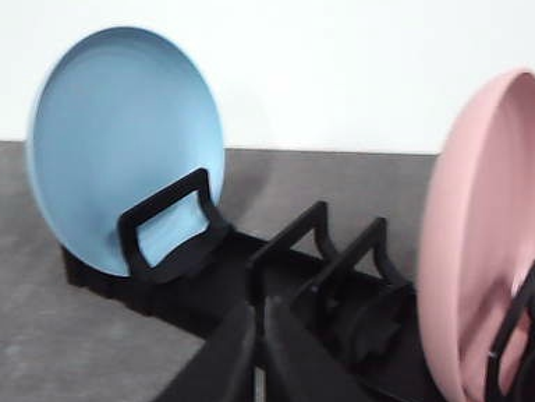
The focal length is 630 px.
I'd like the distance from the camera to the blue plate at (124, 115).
Approx. 0.526 metres
